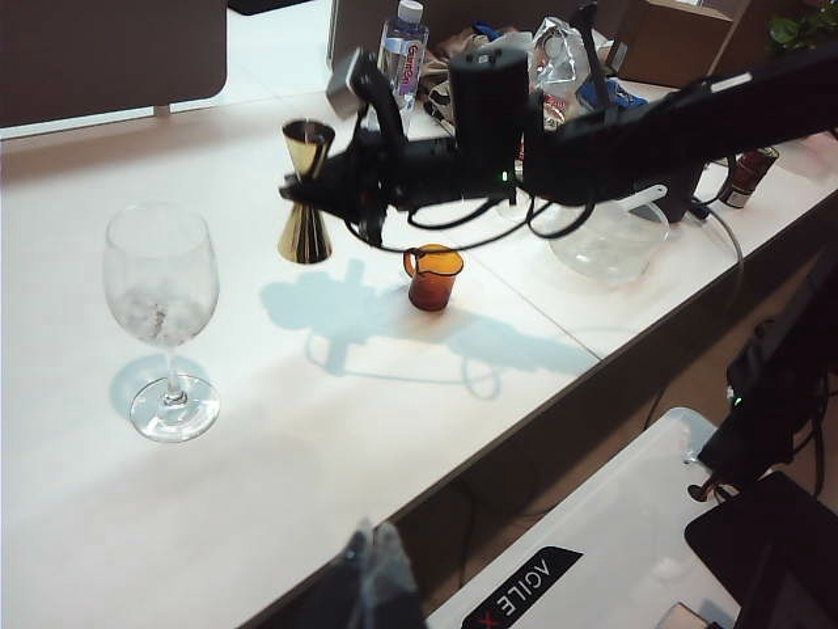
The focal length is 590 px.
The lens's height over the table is 18.9 inches.
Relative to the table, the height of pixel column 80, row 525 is 0.0 inches.
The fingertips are 15.2 inches off the table.
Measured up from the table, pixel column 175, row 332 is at 5.1 inches.
